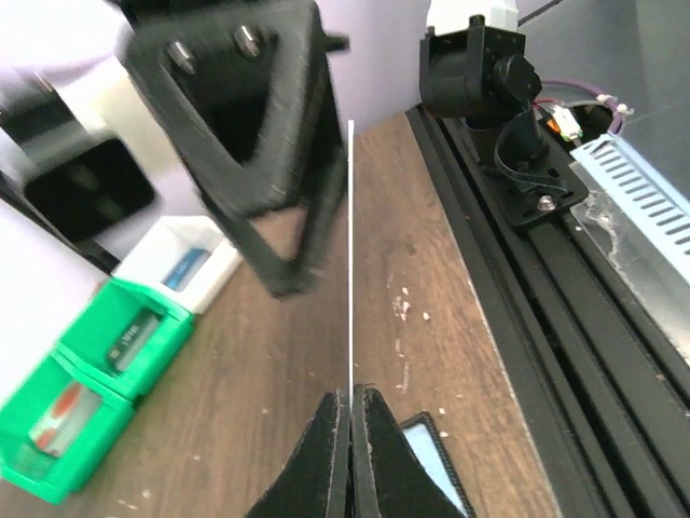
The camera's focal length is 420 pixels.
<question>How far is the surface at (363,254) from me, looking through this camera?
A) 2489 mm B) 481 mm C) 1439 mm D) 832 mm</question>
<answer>B</answer>
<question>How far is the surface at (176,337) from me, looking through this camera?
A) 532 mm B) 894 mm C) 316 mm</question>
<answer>A</answer>
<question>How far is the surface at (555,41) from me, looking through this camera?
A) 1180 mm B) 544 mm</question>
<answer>B</answer>
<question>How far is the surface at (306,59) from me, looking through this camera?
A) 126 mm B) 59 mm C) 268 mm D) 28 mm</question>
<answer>A</answer>
